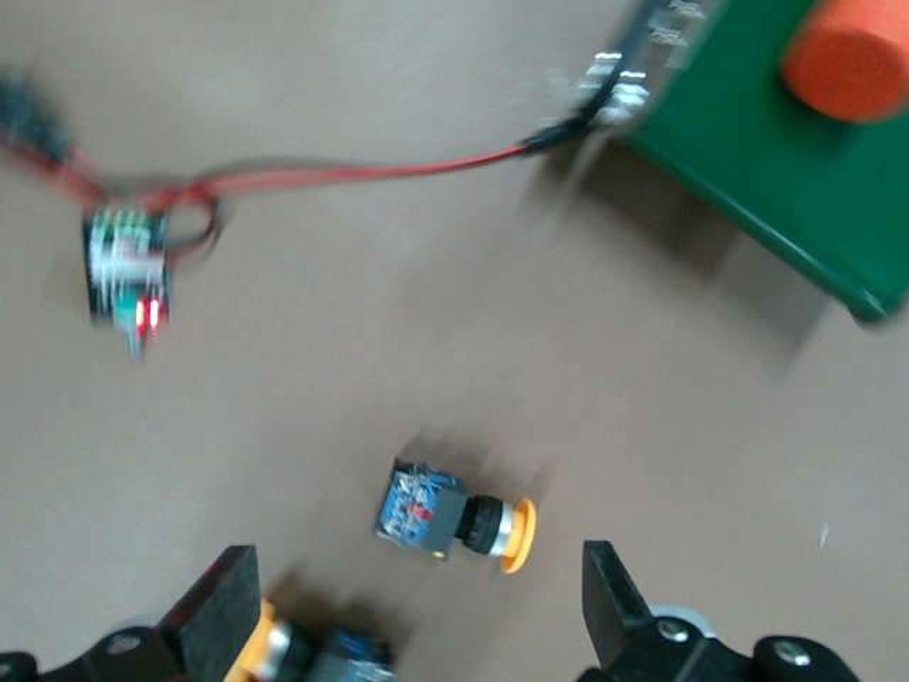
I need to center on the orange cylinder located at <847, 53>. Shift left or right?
Right.
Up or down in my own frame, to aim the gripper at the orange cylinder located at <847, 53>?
Up.
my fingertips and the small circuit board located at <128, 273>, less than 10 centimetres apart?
No.
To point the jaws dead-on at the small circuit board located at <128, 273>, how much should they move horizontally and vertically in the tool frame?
5.8 inches to the left, then 3.5 inches up.
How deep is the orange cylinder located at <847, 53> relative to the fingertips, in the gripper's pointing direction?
2.6 inches.
